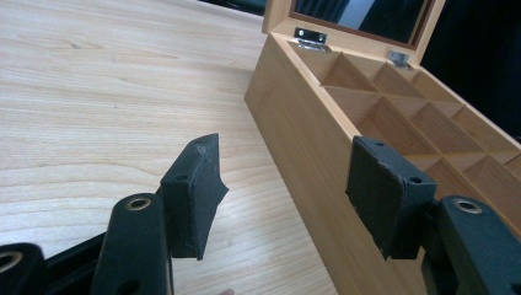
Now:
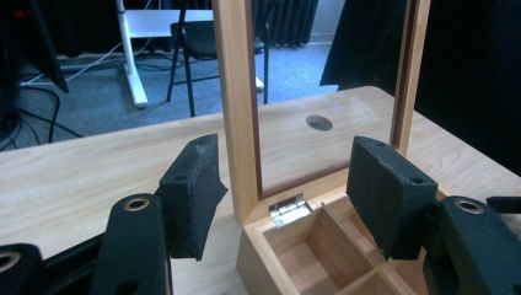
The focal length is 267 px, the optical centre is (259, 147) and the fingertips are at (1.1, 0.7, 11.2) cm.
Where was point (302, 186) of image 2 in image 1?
[328, 28]
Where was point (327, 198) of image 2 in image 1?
[346, 50]
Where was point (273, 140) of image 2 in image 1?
out of view
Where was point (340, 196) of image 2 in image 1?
[358, 55]
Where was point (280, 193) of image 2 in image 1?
[308, 22]
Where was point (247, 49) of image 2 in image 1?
out of view
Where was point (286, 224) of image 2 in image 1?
[307, 49]
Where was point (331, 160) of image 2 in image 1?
[356, 22]
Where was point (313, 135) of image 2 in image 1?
out of view
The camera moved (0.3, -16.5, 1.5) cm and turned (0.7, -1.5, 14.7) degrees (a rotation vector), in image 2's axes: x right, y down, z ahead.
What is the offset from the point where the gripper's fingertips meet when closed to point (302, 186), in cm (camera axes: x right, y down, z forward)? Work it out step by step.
Match in image 1: (328, 28)
Lens distortion: small
With the camera's turn undone = (328, 28) rotated by (-0.7, 1.5, -14.7) degrees = (303, 17)
Disparity in y = 17 - 186 = -169 px
Pixels from centre = 17 - 147 = -130 px
Depth = (focal length * move down - pixels from centre * move ahead) / disparity = (267 * (-16.5) - (-130) * 1.5) / (-169) = (-4405.5 - (-195)) / (-169) = -4210.5 / (-169) = 24.9 cm
Right of the camera = (x - centre x) * depth / focal length = (302 - 259) * 24.9 / 267 = 4.0 cm
Down from the camera = (y - centre y) * depth / focal length = (186 - 147) * 24.9 / 267 = 3.6 cm
Offset = (right, down, depth) - fingertips = (4.0, 3.6, 24.9) - (1.1, 0.7, 11.2) = (2.9, 2.9, 13.7) cm
Would closing now pinch that exact spot? no
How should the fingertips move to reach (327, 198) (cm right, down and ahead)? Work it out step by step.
Match in image 1: (346, 50)
Lens distortion: small
With the camera's turn undone = (346, 50) rotated by (-0.7, 1.5, -14.7) degrees = (326, 33)
Disparity in y = 33 - 198 = -165 px
Pixels from centre = 33 - 147 = -114 px
Depth = (focal length * move down - pixels from centre * move ahead) / disparity = (267 * (-16.5) - (-114) * 1.5) / (-165) = (-4405.5 - (-171)) / (-165) = -4234.5 / (-165) = 25.7 cm
Right of the camera = (x - centre x) * depth / focal length = (327 - 259) * 25.7 / 267 = 6.5 cm
Down from the camera = (y - centre y) * depth / focal length = (198 - 147) * 25.7 / 267 = 4.9 cm
Offset = (right, down, depth) - fingertips = (6.5, 4.9, 25.7) - (1.1, 0.7, 11.2) = (5.4, 4.2, 14.5) cm
Would closing now pinch that exact spot? no
